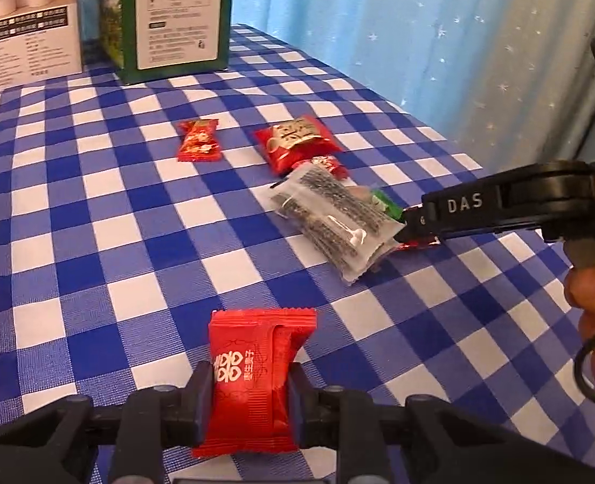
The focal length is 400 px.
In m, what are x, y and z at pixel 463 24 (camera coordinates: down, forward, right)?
(-0.514, 0.793, 0.404)

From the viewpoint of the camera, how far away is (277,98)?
0.386m

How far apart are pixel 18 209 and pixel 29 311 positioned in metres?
0.092

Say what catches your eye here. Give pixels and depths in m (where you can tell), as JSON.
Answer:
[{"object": "checked cloth", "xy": [57, 234], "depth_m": 0.218}, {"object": "larger red pouch", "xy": [297, 143], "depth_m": 0.296}, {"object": "clear packet", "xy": [329, 215]}, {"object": "white box", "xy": [25, 12], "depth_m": 0.321}, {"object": "green box", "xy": [175, 1], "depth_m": 0.352}]

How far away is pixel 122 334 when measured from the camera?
0.180 metres

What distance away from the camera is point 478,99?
1002mm

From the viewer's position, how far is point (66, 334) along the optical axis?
17.3cm

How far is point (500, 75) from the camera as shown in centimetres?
93.5

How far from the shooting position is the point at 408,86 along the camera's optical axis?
0.842m

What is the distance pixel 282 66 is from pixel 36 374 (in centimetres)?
44.7

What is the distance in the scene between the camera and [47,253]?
20.6 centimetres

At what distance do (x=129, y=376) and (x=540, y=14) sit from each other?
1163 mm

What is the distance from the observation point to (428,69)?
2.729 ft

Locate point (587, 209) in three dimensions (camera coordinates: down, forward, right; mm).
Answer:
(-15, 129, 116)

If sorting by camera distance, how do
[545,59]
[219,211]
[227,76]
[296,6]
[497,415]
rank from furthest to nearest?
[545,59], [296,6], [227,76], [219,211], [497,415]

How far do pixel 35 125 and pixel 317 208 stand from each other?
271 mm

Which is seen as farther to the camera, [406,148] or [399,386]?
[406,148]

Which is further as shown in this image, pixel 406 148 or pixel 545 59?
pixel 545 59
